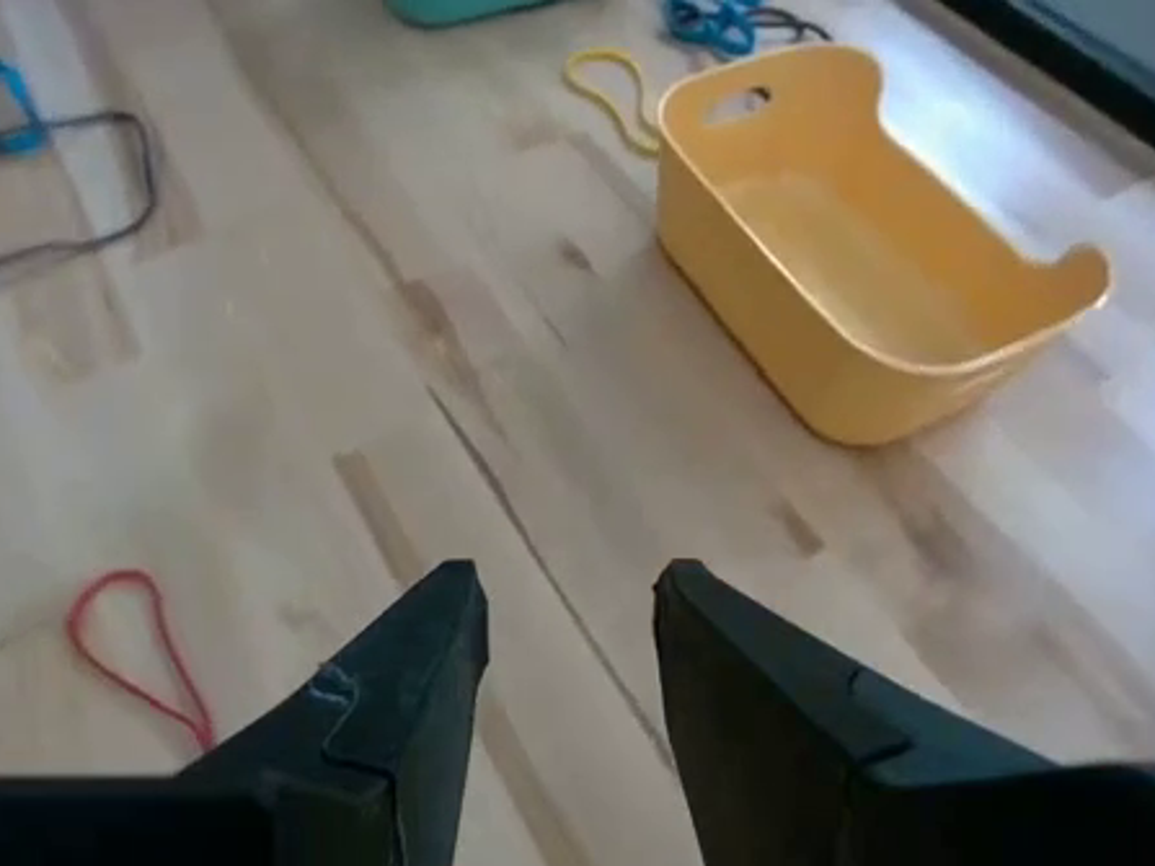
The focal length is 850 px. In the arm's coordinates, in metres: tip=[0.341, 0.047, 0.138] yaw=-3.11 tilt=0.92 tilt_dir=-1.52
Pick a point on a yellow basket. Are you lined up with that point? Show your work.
Yellow basket: at (887, 308)
Spot straight below the gripper: (550, 809)
Error right in the image ~ 0.139 m
Error up in the image ~ 0.185 m
Image right, in the arm's axes = (cos(yaw), sin(yaw)) = (cos(-3.11), sin(-3.11)) = (-1.000, -0.032)
Image up, in the arm's axes = (-sin(yaw), cos(yaw)) = (0.032, -1.000)
Move = error right * image right + error up * image up = 0.139 * (-1.000, -0.032) + 0.185 * (0.032, -1.000) = (-0.133, -0.189) m
Goal = tip + move = (0.341, 0.047) + (-0.133, -0.189) = (0.208, -0.142) m
Distance to move = sqrt((-0.133)**2 + (-0.189)**2) = 0.231 m
Lined up (within 0.02 m)? 0.231 >= 0.02, so no
